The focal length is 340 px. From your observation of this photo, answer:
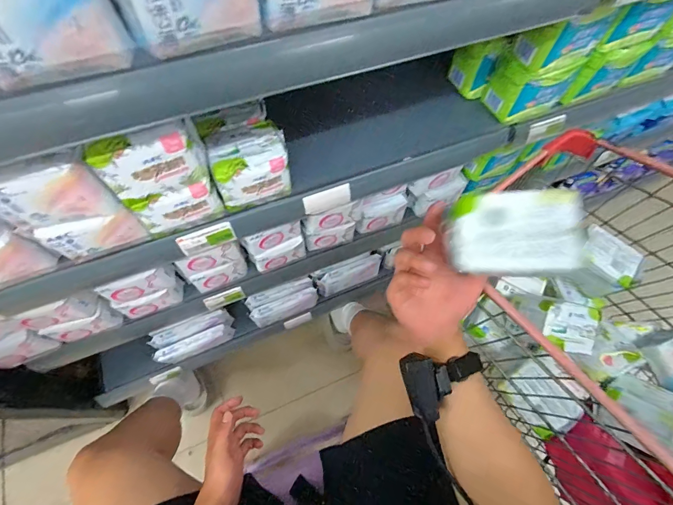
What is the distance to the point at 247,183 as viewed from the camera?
0.482 metres

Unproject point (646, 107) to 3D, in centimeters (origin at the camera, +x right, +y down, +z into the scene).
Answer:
(74.0, -34.6, 81.9)

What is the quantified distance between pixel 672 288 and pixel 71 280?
98.7 cm

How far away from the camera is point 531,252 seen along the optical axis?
0.312 meters

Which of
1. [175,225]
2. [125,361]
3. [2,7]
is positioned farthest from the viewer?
[125,361]

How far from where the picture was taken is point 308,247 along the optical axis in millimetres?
745

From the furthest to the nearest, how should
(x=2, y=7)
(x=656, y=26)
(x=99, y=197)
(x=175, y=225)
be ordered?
(x=656, y=26), (x=175, y=225), (x=99, y=197), (x=2, y=7)

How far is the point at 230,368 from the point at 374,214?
0.666 meters

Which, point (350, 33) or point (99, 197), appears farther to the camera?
point (99, 197)

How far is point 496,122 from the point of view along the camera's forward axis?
24.23 inches

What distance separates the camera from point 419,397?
0.382m

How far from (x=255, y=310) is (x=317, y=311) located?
19.7cm

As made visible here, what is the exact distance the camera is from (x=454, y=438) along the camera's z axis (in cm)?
39.6

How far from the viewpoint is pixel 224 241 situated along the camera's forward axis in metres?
0.548

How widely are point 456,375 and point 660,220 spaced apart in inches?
19.17

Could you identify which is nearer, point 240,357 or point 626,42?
point 626,42

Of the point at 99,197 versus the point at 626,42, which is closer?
the point at 99,197

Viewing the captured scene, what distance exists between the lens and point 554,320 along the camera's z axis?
53.9cm

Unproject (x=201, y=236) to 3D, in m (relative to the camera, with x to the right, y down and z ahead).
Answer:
(-0.206, -0.024, 0.522)

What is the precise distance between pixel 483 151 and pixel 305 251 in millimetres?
405

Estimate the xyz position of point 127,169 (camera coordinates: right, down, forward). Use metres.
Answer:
(-0.234, -0.092, 0.384)

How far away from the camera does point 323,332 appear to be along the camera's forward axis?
108.0 cm

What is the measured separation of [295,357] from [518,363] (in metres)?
0.690
